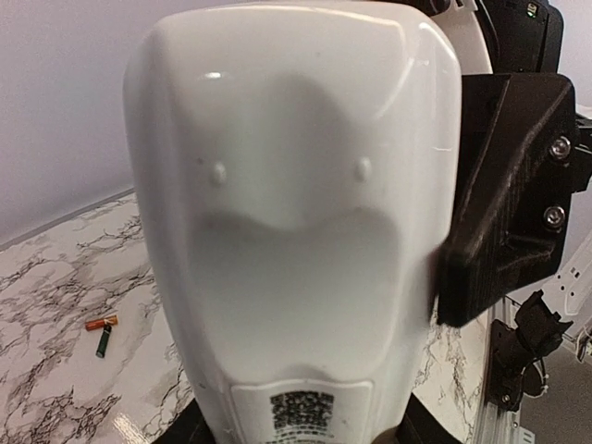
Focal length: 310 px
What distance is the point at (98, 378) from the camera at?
26.7cm from the camera.
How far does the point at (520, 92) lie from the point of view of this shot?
The depth is 6.3cm.
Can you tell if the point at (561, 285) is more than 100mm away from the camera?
Yes.
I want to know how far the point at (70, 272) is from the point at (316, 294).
Straight line: 46.5cm.
